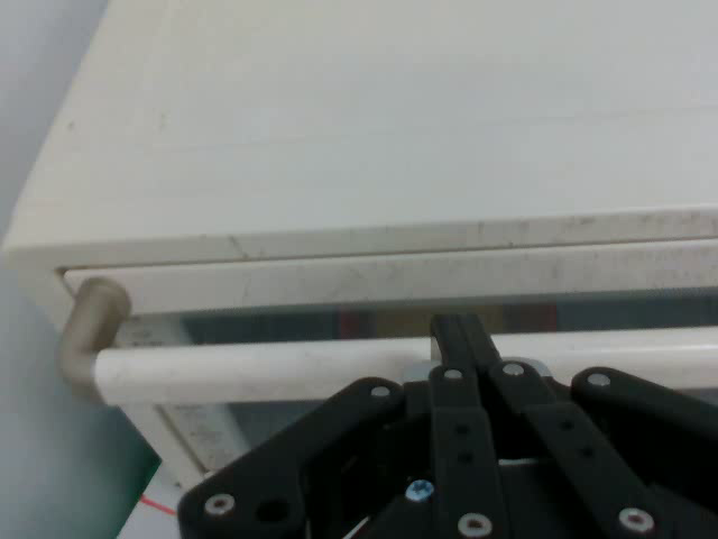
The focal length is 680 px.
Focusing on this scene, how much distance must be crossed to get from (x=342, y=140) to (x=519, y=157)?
74 millimetres

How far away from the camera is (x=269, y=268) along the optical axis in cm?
27.4

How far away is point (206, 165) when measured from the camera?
29.0 centimetres

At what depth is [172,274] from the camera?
0.923 ft

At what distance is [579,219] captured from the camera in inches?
9.83

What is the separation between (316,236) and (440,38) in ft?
0.423

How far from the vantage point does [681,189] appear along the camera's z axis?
25.0 centimetres

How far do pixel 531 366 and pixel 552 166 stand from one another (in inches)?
5.27

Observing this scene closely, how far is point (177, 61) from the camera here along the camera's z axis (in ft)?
1.120

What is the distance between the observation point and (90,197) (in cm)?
28.8

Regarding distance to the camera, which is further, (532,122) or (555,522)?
(532,122)

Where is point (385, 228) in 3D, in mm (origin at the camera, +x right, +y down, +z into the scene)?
(10, -15, 257)

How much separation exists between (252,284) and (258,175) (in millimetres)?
45

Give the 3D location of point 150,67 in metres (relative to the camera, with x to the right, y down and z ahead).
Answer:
(-0.104, -0.100, 0.340)

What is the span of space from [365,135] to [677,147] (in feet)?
0.402

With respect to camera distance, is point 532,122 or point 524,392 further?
point 532,122

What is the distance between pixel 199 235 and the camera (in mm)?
266

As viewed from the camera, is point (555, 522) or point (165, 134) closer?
point (555, 522)

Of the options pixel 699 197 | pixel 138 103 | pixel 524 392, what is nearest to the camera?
pixel 524 392

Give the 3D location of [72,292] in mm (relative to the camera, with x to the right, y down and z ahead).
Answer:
(-124, 10, 294)

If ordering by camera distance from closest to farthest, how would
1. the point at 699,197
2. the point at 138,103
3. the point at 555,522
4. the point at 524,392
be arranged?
the point at 555,522
the point at 524,392
the point at 699,197
the point at 138,103

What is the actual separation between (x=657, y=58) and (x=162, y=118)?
8.73 inches

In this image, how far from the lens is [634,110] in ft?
0.912
